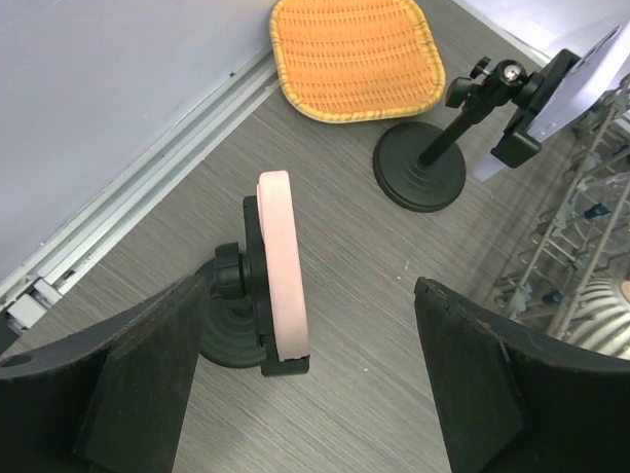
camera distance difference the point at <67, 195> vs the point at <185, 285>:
27 cm
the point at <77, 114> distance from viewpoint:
34 cm
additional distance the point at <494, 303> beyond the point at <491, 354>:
35 cm
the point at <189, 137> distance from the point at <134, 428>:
41 cm
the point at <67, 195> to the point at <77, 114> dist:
10 cm
